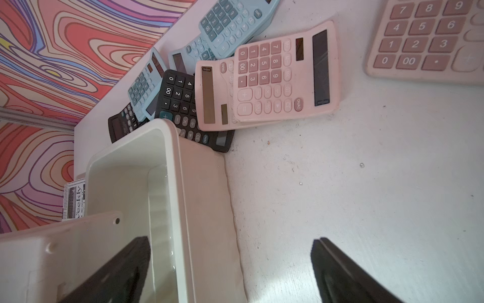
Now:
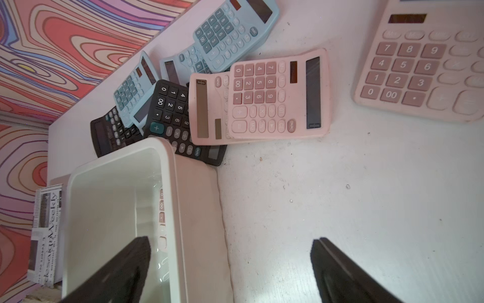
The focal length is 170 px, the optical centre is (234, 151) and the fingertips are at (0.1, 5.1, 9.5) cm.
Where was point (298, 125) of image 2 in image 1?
[306, 103]
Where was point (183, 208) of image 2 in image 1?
[189, 188]
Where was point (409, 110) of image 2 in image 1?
[430, 76]
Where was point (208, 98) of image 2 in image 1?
[214, 84]
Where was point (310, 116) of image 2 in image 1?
[319, 93]
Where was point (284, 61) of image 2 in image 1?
[289, 39]
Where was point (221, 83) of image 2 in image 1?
[226, 69]
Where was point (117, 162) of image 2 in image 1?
[127, 147]
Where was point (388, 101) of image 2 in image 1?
[405, 69]
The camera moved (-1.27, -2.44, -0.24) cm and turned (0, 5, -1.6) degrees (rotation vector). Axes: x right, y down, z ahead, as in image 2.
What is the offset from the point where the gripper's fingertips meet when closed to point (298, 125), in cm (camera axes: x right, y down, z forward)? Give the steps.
Same point in image 1: (306, 103)
Lens distortion: small, but non-square pixels can throw off triangulation
Depth ≈ 24.6 cm
Right of the camera ≈ 9.4 cm
Down from the camera ≈ -3.5 cm
From the fingertips = (right, down, depth) − fingertips = (9.4, -3.5, 24.6) − (0.1, 5.1, 9.5) = (9.3, -8.6, 15.1) cm
Between the fingers? no
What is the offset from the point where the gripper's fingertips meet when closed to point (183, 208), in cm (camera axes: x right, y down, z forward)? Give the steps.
Same point in image 1: (189, 188)
Lens distortion: small
Corrected for the turn = (189, 188) rotated by (0, -5, 1.6) degrees = (172, 188)
Parallax in y = 188 − 208 = -20 px
Pixels from centre = 188 − 151 = 37 px
Depth = (focal length × move down − pixels from centre × move ahead) / parallax = (170 × (-2.44) − 37 × (-0.24)) / (-20) = (-414.8 − (-8.88)) / (-20) = -405.92 / (-20) = 20.3 cm
Right of the camera ≈ -6.0 cm
Down from the camera ≈ 6.4 cm
From the fingertips = (right, down, depth) − fingertips = (-6.0, 6.4, 20.3) − (0.1, 5.1, 9.5) = (-6.1, 1.3, 10.8) cm
Between the fingers? no
